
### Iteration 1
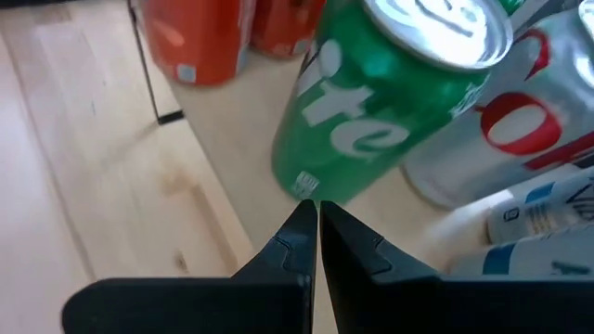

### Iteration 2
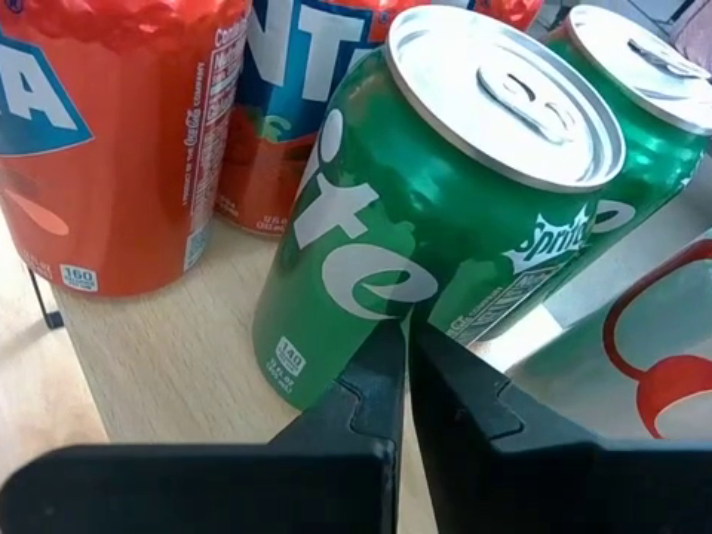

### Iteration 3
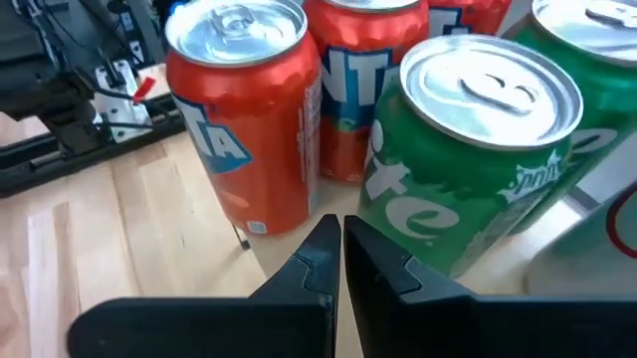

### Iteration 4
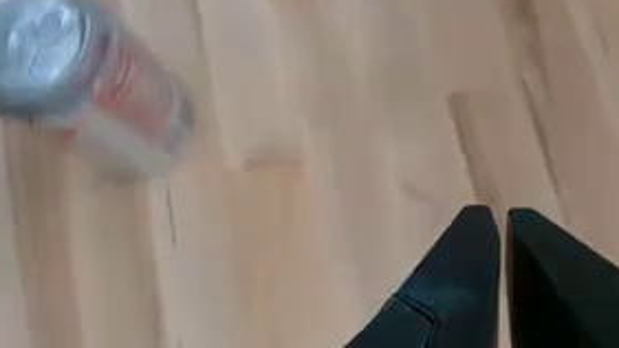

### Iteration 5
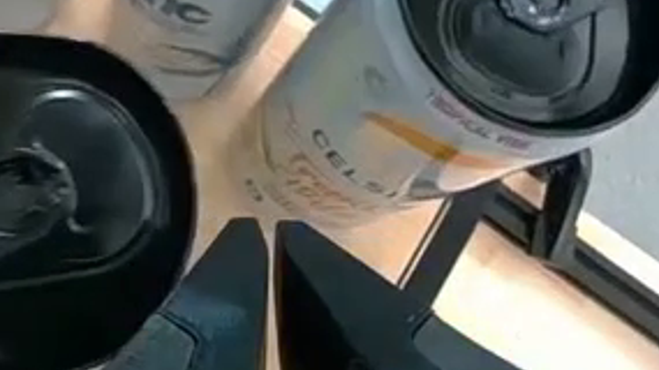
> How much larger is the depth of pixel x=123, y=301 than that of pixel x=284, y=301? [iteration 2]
1.3 inches
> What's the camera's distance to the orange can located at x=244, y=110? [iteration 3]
4.7 inches
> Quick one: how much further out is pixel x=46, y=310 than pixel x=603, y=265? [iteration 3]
7.5 inches
